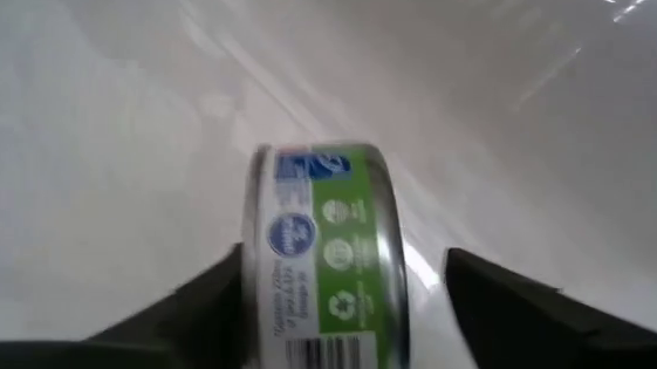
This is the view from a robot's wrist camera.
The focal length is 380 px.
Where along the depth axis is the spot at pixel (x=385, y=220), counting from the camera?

2.9 inches

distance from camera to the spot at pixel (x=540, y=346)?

2.7 inches

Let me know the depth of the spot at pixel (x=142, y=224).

6.6 inches

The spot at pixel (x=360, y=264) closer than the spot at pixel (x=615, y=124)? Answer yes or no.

yes

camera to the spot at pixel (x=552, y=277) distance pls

6.1 inches

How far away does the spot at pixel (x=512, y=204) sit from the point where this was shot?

6.6 inches

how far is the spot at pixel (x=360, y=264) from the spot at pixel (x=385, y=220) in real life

0.4 inches

